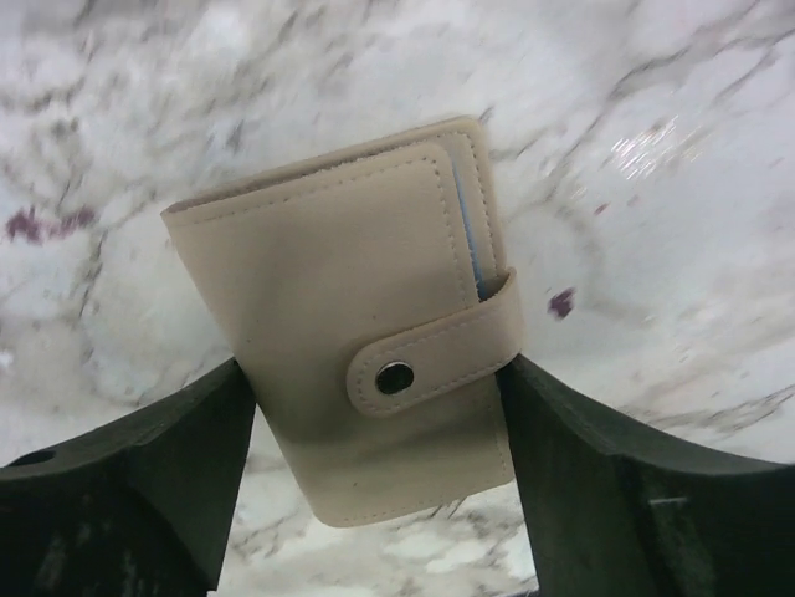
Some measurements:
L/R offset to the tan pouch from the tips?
5 millimeters to the left
